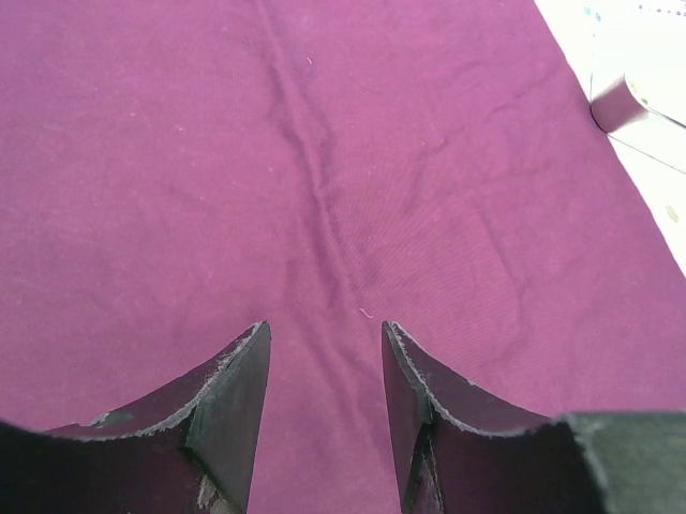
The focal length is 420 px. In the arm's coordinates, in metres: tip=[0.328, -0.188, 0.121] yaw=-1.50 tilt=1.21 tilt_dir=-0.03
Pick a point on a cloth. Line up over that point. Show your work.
Cloth: at (325, 170)
Spot straight below the gripper: (287, 363)
Gap right in the image ≈ 0.019 m
Gap up in the image ≈ 0.132 m
Image right, in the arm's axes = (cos(yaw), sin(yaw)) = (cos(-1.50), sin(-1.50)) = (0.071, -0.997)
Image up, in the arm's axes = (-sin(yaw), cos(yaw)) = (0.997, 0.071)
Move = gap right × image right + gap up × image up = 0.019 × (0.071, -0.997) + 0.132 × (0.997, 0.071) = (0.133, -0.010) m
Target = tip + move = (0.328, -0.188) + (0.133, -0.010) = (0.461, -0.198) m
Distance to move = √(0.133² + (-0.010)²) = 0.133 m
Lined up already (within 0.02 m)? 0.133 ≥ 0.02, so no
